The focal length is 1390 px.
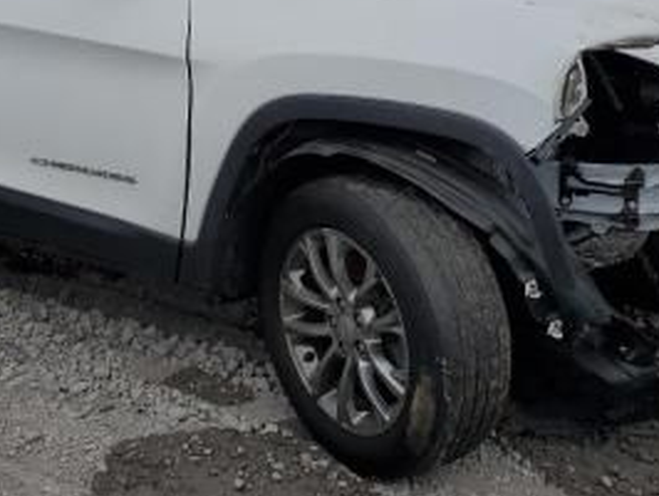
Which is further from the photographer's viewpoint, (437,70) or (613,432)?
(613,432)

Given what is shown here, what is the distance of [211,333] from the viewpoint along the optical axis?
4.50 metres

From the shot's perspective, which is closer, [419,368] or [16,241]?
[419,368]

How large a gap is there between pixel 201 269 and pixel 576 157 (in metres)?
1.04

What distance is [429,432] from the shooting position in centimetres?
339

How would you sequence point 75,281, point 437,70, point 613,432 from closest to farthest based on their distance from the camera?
point 437,70, point 613,432, point 75,281

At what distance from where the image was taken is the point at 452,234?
3371 mm

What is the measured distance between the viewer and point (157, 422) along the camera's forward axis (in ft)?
13.0

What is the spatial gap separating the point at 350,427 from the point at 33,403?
3.40 feet

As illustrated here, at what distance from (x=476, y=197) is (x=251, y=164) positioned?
63 centimetres

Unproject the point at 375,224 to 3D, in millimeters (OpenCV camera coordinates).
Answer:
(110, -58, 3363)

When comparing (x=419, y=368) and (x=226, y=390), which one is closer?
(x=419, y=368)

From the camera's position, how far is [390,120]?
3.36 metres

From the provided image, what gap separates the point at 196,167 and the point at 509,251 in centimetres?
89

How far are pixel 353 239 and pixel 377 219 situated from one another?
3.9 inches

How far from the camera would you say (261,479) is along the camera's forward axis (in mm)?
3647

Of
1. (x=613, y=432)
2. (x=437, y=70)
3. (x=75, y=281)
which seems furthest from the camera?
(x=75, y=281)

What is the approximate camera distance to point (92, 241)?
13.0 ft

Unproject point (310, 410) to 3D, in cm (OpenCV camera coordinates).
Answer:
(-5, 42, 371)

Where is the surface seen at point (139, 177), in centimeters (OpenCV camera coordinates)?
(-53, -20, 383)

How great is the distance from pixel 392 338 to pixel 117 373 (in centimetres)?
112

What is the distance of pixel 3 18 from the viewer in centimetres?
397

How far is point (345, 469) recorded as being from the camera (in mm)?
3678
